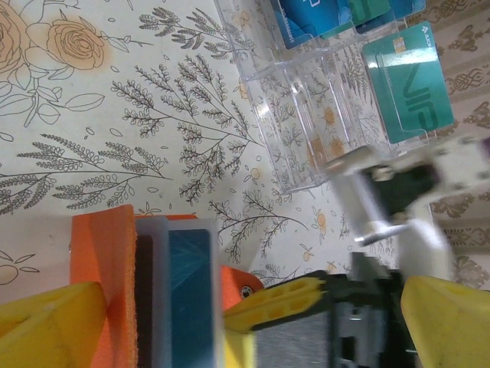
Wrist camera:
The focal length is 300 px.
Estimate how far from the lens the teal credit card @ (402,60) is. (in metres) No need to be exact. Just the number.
0.24

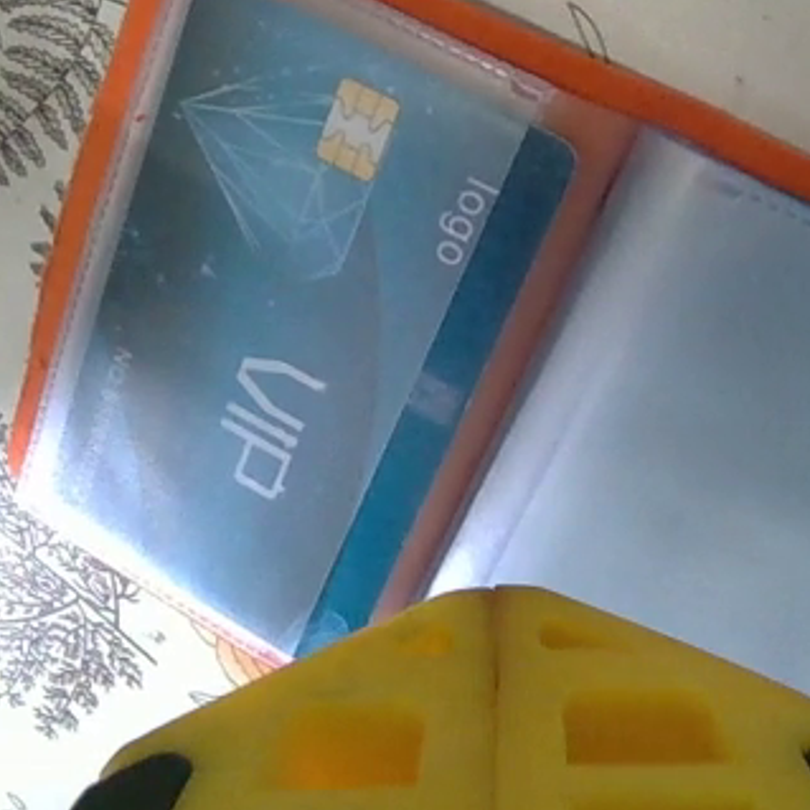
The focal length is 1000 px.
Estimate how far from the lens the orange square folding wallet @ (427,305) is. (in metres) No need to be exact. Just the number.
0.13

